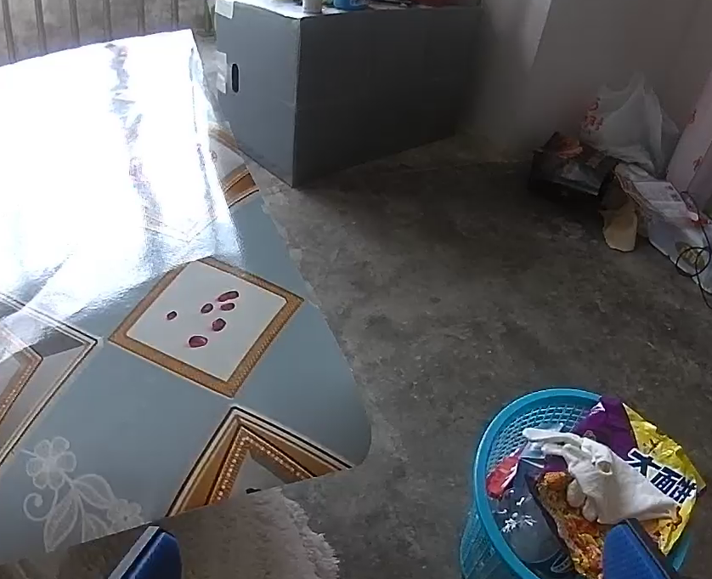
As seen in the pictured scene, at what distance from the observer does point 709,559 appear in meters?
0.60

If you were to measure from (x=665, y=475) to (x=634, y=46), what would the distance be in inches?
51.01

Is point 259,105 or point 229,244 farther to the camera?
point 259,105

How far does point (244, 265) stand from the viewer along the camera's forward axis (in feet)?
0.85

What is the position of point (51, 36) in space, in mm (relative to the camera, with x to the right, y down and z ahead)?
(-1343, -1190, 1854)

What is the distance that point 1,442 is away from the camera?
0.17m

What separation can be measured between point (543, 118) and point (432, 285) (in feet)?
2.27

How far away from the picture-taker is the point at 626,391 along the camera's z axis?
83.5 centimetres

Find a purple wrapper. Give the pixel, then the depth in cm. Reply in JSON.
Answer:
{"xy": [607, 414], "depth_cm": 51.7}

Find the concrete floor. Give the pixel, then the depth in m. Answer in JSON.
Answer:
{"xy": [522, 267], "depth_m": 1.054}

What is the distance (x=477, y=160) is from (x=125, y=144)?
3.826 ft

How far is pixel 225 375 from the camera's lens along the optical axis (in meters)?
0.21

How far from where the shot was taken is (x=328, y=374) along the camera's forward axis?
216 millimetres

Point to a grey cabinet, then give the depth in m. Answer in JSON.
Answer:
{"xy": [342, 71], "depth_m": 1.070}

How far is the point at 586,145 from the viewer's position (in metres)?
1.27

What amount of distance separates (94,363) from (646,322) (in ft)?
3.45

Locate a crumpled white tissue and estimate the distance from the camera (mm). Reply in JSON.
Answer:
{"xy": [607, 479], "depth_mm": 427}

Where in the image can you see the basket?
[496,573]

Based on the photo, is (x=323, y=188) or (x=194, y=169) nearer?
(x=194, y=169)

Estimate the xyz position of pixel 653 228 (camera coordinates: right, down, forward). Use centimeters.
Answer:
(74.1, -18.3, 116.7)

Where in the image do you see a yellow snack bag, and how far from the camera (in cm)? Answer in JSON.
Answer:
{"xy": [664, 469], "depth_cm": 46.5}

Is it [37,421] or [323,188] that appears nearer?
[37,421]

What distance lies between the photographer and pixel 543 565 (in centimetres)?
41.6
